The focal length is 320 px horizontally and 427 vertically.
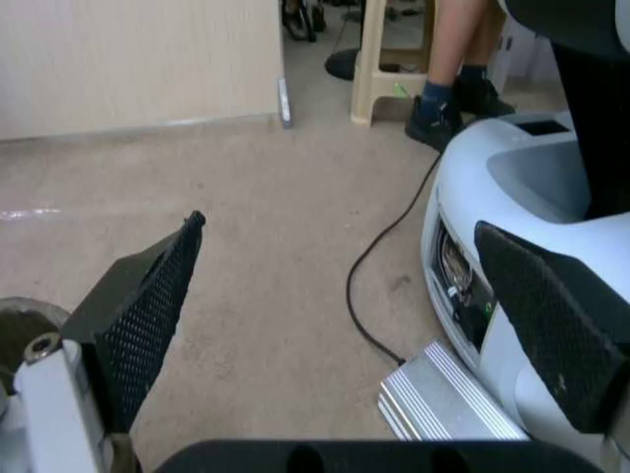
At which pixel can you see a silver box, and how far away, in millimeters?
(447, 400), 459 millimeters

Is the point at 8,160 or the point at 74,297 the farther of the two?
the point at 8,160

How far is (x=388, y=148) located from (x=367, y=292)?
57.4cm

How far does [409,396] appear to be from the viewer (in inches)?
18.28

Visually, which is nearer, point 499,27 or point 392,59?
point 499,27

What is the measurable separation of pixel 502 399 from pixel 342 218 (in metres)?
0.489

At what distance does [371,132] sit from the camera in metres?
1.218

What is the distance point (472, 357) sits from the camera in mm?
495

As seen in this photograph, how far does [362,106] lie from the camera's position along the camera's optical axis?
1.231 metres

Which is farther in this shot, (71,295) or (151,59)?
(151,59)

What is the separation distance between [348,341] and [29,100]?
1308 mm

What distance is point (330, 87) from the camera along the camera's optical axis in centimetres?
155.8

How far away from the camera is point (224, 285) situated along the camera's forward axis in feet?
2.263

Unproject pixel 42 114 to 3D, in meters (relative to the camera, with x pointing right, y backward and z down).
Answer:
(-1.000, -1.148, -0.337)

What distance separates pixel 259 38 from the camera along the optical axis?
1.195 meters

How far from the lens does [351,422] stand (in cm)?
48.9

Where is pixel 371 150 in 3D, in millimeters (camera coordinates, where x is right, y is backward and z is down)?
(186, -1118, -230)

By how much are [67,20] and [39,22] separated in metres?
0.081
